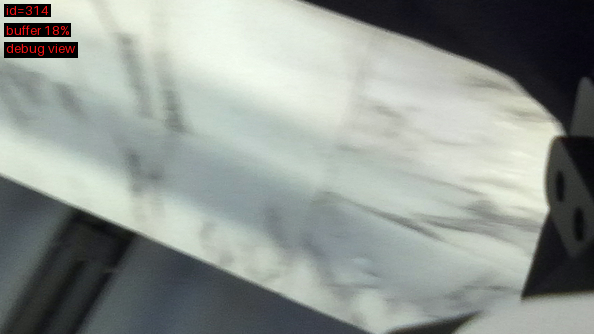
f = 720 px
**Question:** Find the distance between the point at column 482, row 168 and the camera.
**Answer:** 15.2 in

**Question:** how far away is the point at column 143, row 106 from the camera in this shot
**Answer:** 17.7 in

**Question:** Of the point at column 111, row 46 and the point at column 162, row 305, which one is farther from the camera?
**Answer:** the point at column 162, row 305

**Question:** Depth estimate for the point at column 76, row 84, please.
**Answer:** 18.1 in

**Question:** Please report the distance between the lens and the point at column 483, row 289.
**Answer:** 18.7 in

